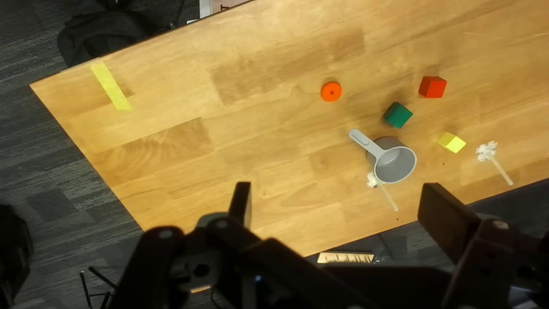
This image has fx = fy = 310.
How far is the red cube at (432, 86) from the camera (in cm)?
56.6
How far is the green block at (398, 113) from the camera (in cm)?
55.0
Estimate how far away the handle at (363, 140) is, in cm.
60.5
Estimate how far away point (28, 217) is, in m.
1.636
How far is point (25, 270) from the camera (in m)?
1.627
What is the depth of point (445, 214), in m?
0.136
